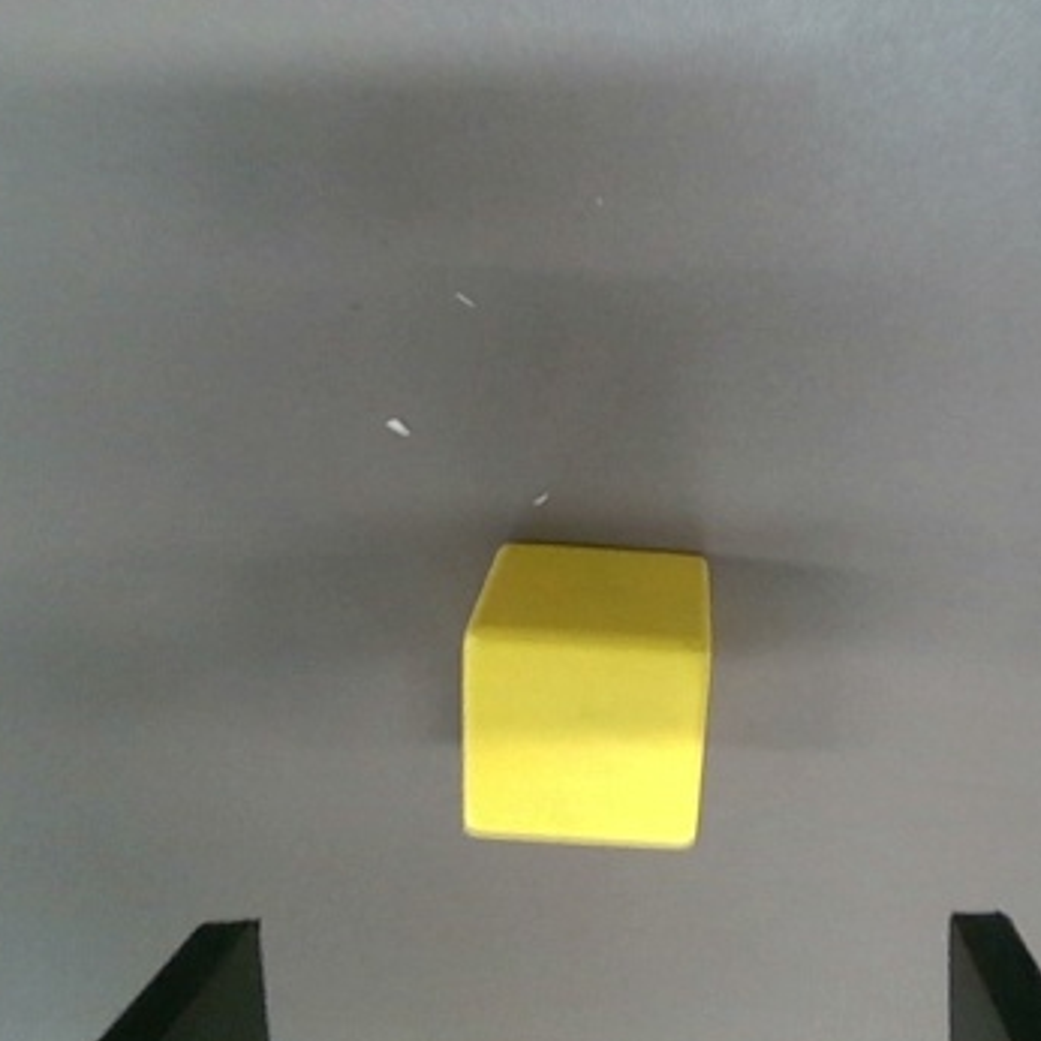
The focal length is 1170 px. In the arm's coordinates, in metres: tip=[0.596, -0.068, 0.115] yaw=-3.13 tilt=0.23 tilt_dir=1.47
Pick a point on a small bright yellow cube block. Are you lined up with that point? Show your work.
Small bright yellow cube block: pixel (588, 645)
Going straight down, the gripper lands at: (635, 691)
Gap right in the image ≈ -0.009 m
Gap up in the image ≈ 0.009 m
Image right, in the arm's axes = (cos(yaw), sin(yaw)) = (cos(-3.13), sin(-3.13)) = (-1.000, -0.012)
Image up, in the arm's axes = (-sin(yaw), cos(yaw)) = (0.012, -1.000)
Move = gap right * image right + gap up * image up = -0.009 * (-1.000, -0.012) + 0.009 * (0.012, -1.000) = (0.009, -0.009) m
New position = tip + move = (0.596, -0.068) + (0.009, -0.009) = (0.605, -0.077) m
Distance to move = sqrt(0.009^2 + (-0.009)^2) = 0.013 m
Lined up (within 0.02 m)? 0.013 < 0.02, so yes
